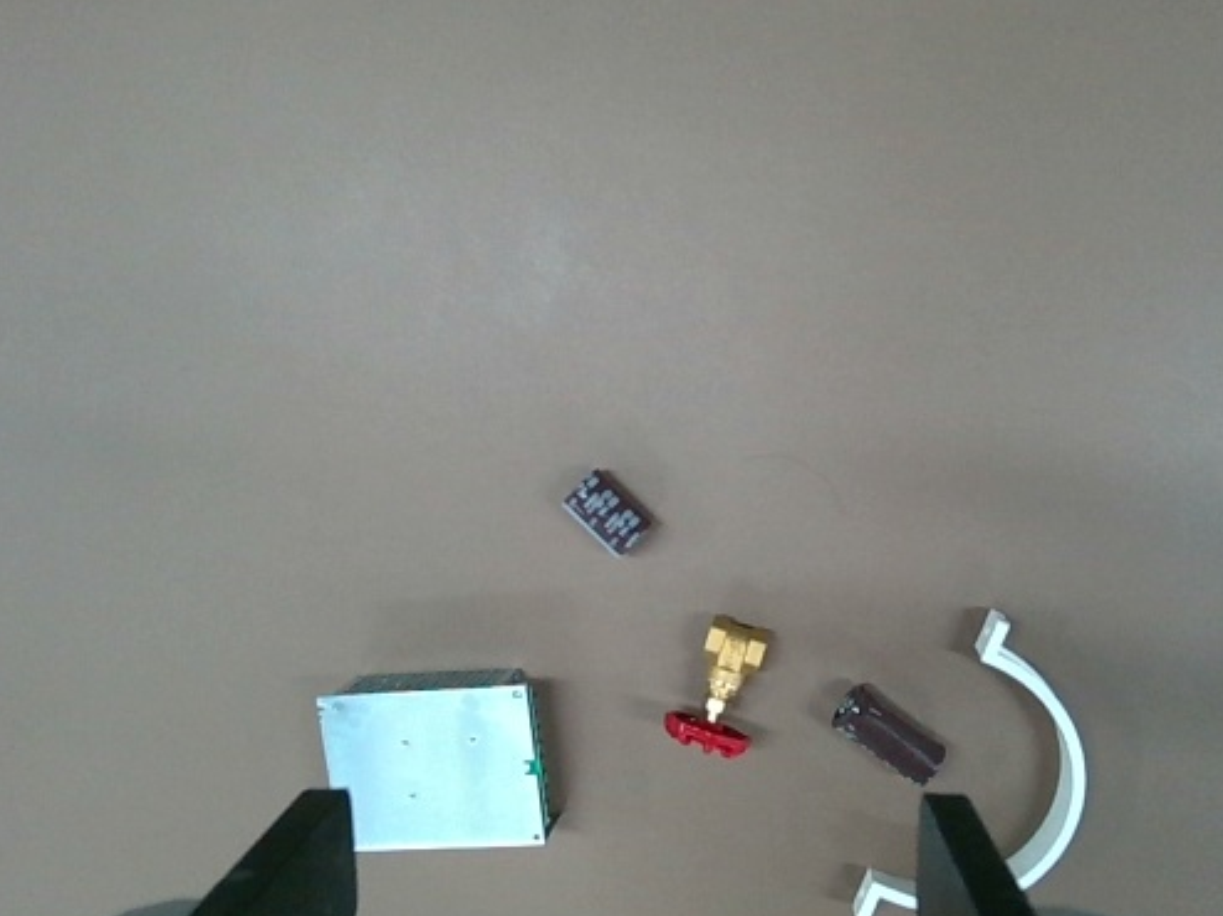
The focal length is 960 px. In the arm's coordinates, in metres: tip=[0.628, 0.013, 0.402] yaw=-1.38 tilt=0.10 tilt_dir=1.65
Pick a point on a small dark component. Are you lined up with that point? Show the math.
Small dark component: pixel (867, 719)
Going straight down, the gripper lands at: (750, 535)
Error right in the image ≈ 0.066 m
Error up in the image ≈ -0.104 m
Image right, in the arm's axes = (cos(yaw), sin(yaw)) = (cos(-1.38), sin(-1.38)) = (0.190, -0.982)
Image up, in the arm's axes = (-sin(yaw), cos(yaw)) = (0.982, 0.190)
Move = error right × image right + error up × image up = 0.066 × (0.190, -0.982) + (-0.104) × (0.982, 0.190) = (-0.090, -0.085) m
Goal = tip + move = (0.628, 0.013) + (-0.090, -0.085) = (0.538, -0.072) m
Length of the move = √((-0.090)² + (-0.085)²) = 0.124 m
Lined up (within 0.02 m)? 0.124 ≥ 0.02, so no
